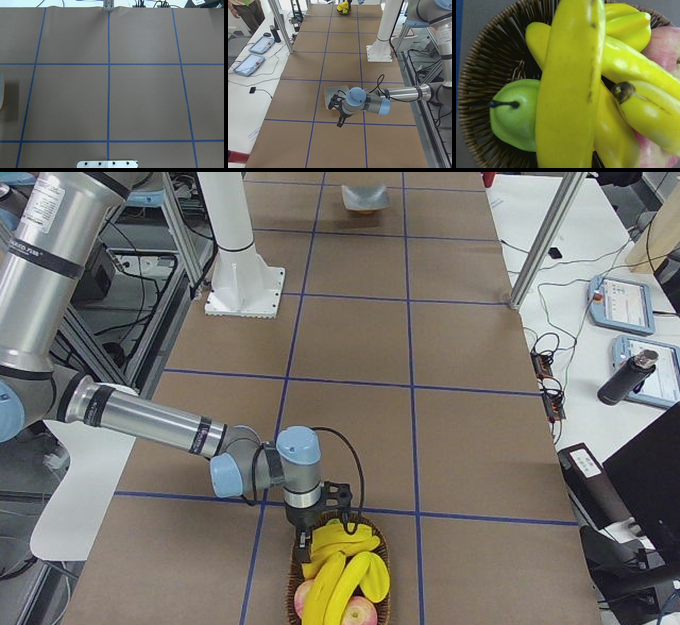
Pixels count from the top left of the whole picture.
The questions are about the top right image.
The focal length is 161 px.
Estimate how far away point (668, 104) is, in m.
0.110
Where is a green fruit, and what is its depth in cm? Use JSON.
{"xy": [512, 118], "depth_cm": 11.8}
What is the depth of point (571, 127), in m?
0.104
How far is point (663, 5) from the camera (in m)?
0.276
